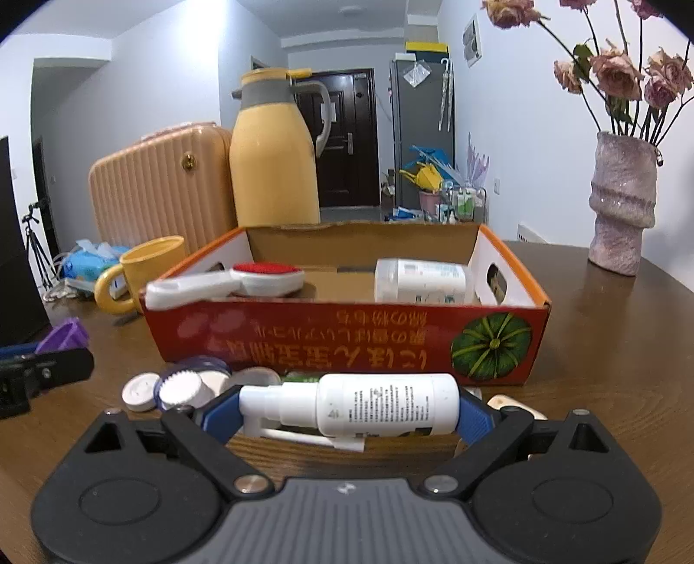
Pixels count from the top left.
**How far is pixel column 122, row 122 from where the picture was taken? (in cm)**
218.1 cm.

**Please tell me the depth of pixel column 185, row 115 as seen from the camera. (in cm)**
217.3 cm.

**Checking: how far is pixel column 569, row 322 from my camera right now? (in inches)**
11.7 in.

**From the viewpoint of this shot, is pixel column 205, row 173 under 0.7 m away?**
Yes.

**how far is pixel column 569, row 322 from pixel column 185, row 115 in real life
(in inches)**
120.4 in.

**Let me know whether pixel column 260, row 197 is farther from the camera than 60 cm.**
No.

